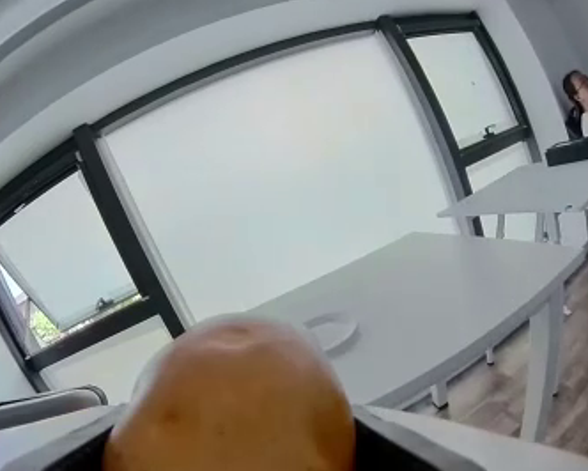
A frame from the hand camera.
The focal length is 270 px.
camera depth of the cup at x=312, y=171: no cup visible
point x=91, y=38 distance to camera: 0.717 m
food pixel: x=227, y=450
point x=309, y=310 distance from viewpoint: 0.675 m
